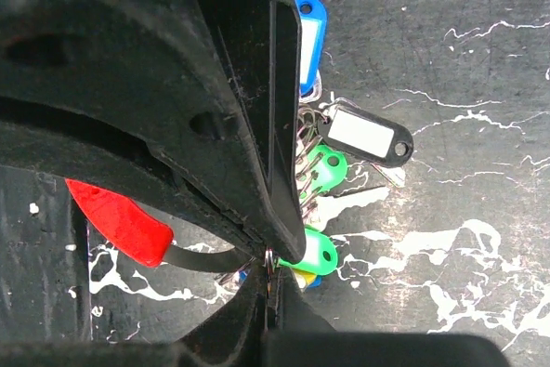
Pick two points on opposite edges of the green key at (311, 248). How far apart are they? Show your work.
True size ≈ 1.9 cm
Opposite edges: (305, 271), (316, 231)
Size in the image = √((316 - 305)² + (271 - 231)²) = 41 px
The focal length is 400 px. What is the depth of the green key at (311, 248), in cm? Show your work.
Distance from the camera = focal length · true size / size in the image = 400 · 1.9 / 41 = 18.5 cm
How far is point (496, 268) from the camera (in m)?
0.199
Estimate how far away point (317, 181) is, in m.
0.199
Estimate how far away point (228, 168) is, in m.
0.083
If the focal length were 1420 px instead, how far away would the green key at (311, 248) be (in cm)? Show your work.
Distance from the camera = focal length · true size / size in the image = 1420 · 1.9 / 41 = 65.8 cm
